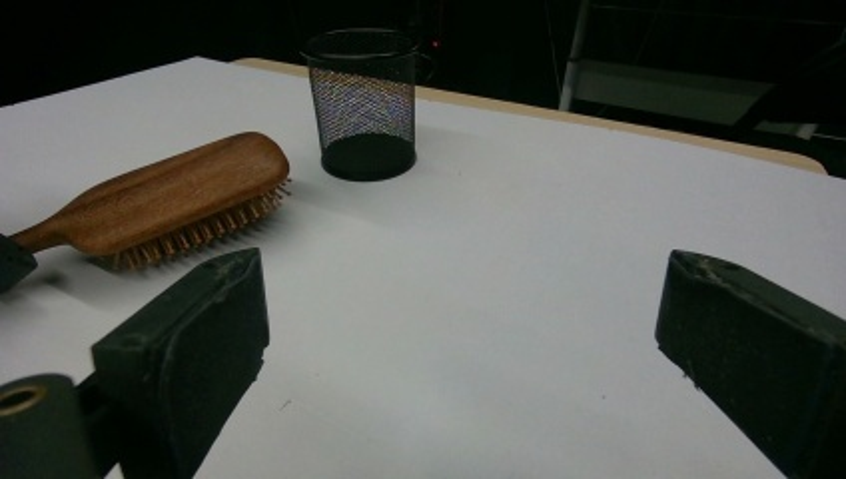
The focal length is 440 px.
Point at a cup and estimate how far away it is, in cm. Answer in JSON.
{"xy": [360, 58], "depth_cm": 29.1}
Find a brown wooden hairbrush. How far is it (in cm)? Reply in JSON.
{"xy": [188, 198], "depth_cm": 26.0}
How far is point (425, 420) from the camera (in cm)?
18.7
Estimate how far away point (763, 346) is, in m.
0.068
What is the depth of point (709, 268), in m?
0.081
